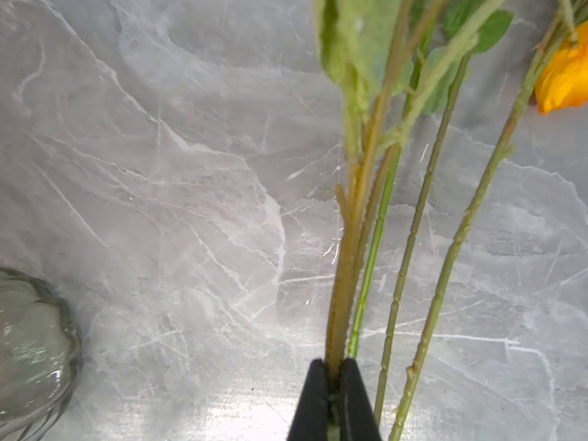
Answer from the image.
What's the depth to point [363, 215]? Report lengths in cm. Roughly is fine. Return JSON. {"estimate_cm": 8}
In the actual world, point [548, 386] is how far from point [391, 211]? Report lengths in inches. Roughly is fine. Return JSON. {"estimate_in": 6}
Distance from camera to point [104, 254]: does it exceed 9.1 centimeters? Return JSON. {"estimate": true}
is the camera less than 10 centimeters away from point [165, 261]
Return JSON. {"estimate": false}
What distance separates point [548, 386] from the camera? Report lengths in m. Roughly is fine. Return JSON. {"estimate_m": 0.18}
